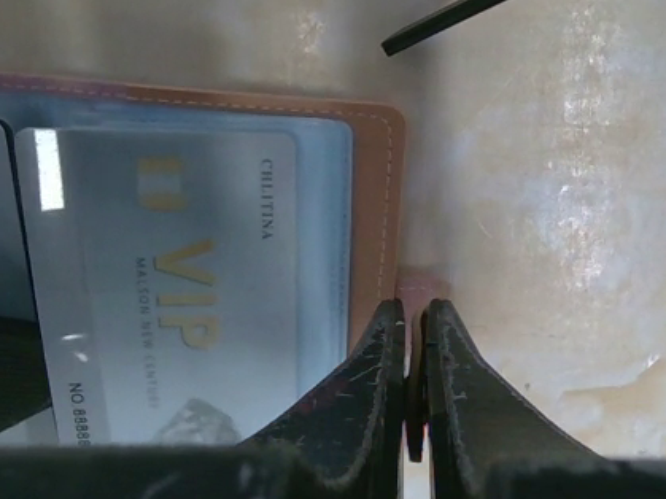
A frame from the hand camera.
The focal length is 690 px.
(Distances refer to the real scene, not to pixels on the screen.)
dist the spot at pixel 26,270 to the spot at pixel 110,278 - 1.9 cm
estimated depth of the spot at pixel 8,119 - 15.2 cm
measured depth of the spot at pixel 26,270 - 16.1 cm
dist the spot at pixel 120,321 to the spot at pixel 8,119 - 4.8 cm
